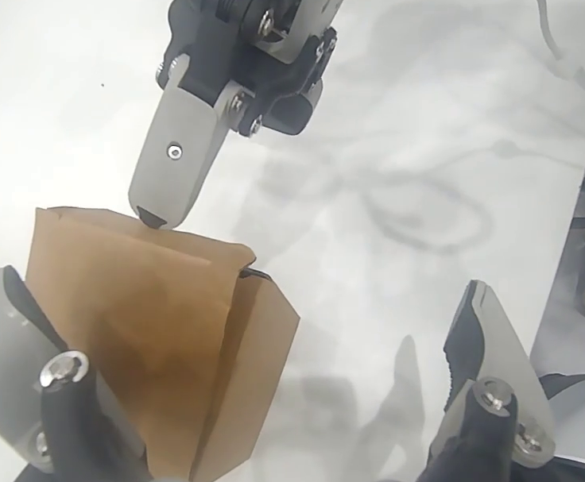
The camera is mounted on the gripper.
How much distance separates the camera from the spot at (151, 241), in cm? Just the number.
12.1
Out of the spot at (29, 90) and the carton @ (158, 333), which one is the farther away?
spot at (29, 90)
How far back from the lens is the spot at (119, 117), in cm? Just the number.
29.2
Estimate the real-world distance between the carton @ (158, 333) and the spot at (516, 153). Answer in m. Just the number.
0.224
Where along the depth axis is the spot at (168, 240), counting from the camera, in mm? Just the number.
125
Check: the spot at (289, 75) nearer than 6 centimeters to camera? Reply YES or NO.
NO.
